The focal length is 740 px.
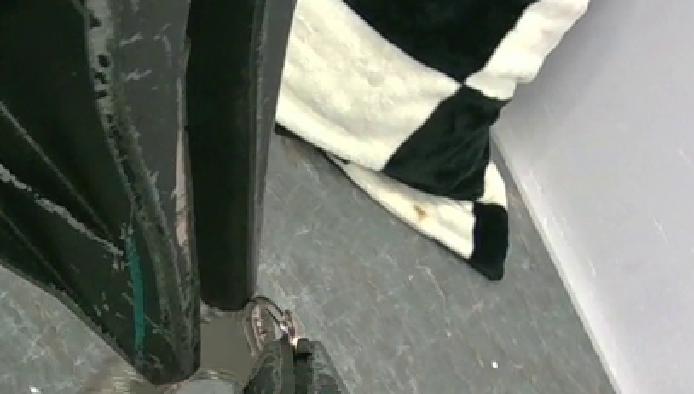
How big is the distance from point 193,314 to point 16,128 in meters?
0.045

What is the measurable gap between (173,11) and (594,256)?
74.3 cm

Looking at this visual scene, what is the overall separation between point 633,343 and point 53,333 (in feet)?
1.870

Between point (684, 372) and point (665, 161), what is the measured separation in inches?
8.09

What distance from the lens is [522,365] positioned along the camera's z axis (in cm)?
67.6

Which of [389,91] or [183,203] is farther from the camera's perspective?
[389,91]

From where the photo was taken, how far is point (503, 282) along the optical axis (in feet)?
2.342

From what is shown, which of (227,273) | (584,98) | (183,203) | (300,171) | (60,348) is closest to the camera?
(183,203)

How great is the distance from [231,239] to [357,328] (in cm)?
44.7

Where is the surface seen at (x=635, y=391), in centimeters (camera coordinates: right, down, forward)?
(29.0, 19.7, 74.3)

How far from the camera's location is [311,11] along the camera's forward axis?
0.560 meters

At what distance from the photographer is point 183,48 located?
0.334 ft

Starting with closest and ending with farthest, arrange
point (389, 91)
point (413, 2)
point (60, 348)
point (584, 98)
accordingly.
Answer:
point (60, 348)
point (413, 2)
point (389, 91)
point (584, 98)

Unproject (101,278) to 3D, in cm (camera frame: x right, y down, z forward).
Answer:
(-4.5, 1.5, 13.2)

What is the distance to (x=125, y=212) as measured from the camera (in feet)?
0.390

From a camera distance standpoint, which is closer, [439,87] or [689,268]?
[439,87]

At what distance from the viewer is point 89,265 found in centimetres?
13.1

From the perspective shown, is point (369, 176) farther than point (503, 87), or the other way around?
point (369, 176)

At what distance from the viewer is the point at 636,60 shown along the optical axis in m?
0.730

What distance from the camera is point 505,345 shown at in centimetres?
67.5

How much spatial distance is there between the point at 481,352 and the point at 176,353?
21.61 inches

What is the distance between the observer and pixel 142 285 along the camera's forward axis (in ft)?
0.421

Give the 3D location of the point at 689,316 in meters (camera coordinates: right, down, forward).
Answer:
(0.326, 0.115, 0.713)
